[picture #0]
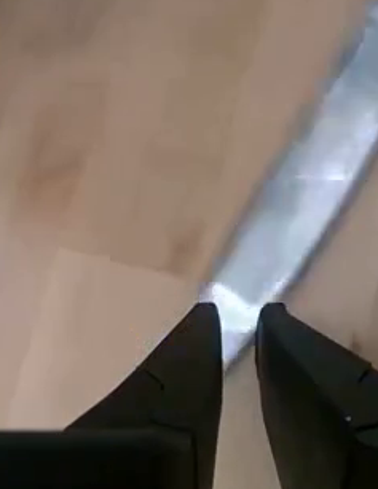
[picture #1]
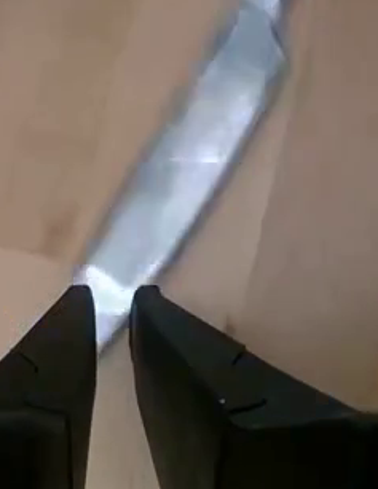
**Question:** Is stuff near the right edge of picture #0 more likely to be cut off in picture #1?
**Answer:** no

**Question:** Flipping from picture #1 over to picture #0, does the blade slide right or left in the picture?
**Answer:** right

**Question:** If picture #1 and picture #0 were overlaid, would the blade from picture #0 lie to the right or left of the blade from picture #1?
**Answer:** right

